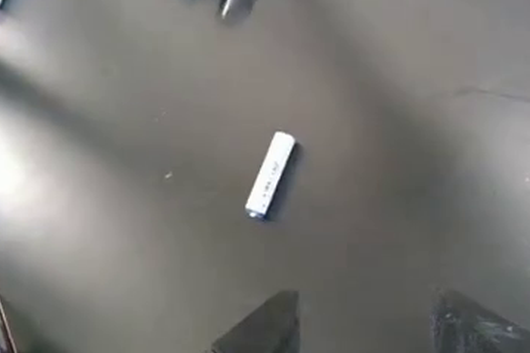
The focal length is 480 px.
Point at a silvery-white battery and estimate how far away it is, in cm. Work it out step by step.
Pixel: (284, 142)
Edge pixels: (253, 217), (286, 134)
Apparent size = √((286 − 253)² + (217 − 134)²) = 89 px
Real size ≈ 4.5 cm
Distance from the camera = focal length × real size ÷ apparent size = 480 × 4.5 ÷ 89 = 24.3 cm
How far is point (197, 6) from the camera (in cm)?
30.8
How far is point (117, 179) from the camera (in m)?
0.297
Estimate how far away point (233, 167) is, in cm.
25.9
